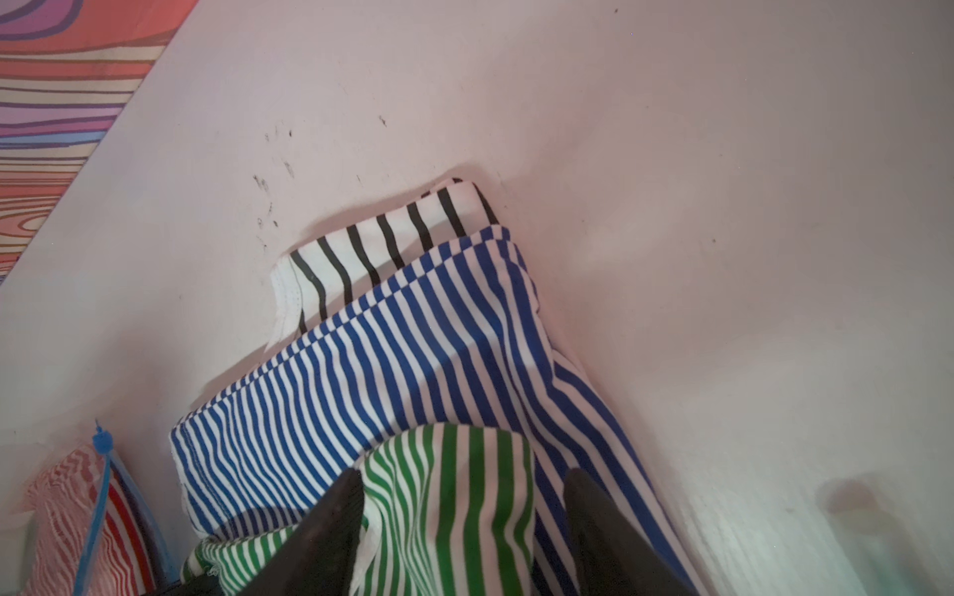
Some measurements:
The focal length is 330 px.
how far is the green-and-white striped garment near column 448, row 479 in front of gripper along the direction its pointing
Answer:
Approximately 1.6 centimeters.
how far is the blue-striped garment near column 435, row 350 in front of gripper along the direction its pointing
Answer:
Approximately 6.5 centimeters.
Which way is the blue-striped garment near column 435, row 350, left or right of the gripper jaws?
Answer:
It's left for the blue-striped garment near column 435, row 350.
